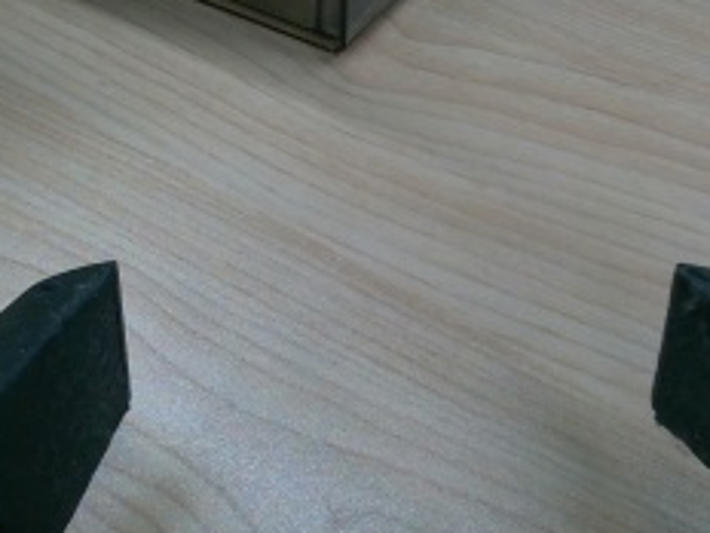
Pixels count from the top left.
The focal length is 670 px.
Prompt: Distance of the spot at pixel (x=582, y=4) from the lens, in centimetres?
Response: Approx. 19.2 cm

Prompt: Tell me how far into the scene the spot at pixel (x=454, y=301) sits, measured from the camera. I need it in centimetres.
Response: Approx. 13.1 cm

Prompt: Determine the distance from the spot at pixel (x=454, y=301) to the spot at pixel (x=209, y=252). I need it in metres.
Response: Approx. 0.051 m

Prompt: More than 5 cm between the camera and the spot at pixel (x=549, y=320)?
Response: Yes

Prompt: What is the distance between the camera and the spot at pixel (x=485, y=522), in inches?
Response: Approx. 4.2 in

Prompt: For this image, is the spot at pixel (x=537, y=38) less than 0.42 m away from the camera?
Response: Yes

